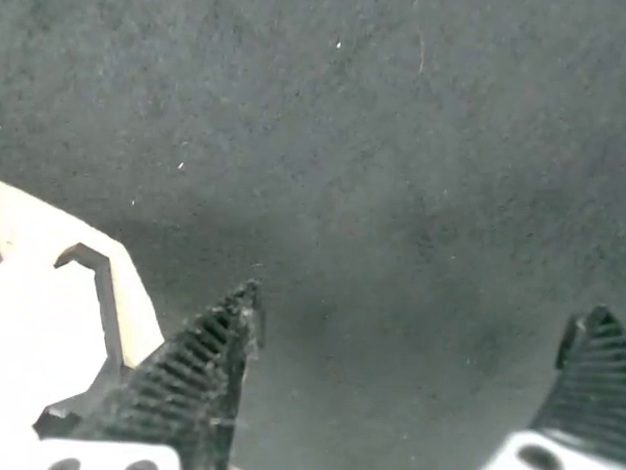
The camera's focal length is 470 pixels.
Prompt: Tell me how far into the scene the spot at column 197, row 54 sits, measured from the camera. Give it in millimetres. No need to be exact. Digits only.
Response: 153

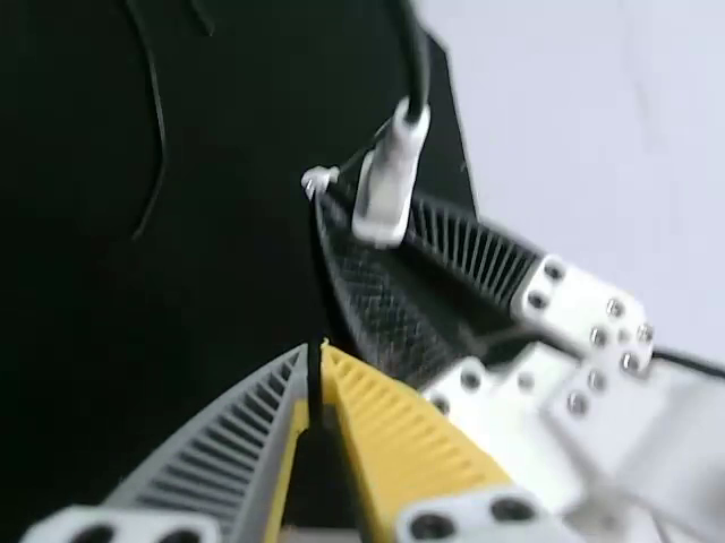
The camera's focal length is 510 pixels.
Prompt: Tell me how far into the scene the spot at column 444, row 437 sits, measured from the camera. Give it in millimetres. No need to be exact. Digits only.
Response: 93

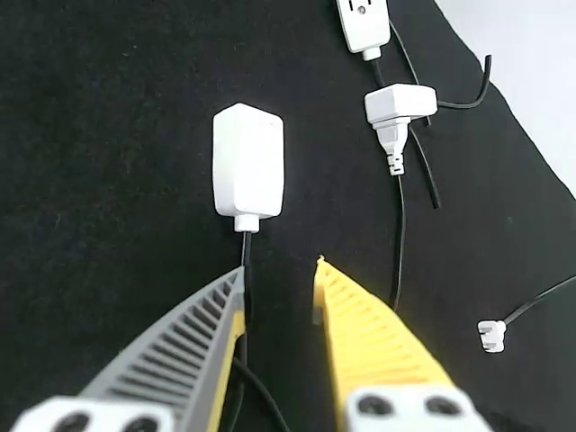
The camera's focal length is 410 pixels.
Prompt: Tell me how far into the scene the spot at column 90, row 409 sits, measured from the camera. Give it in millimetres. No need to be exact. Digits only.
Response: 70

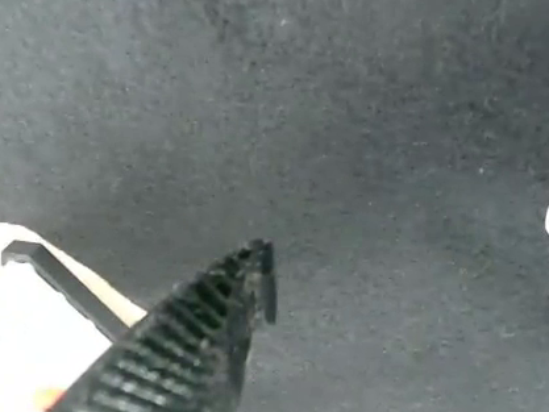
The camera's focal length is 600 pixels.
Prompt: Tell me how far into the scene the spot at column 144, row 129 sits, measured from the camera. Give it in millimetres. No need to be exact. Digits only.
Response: 165

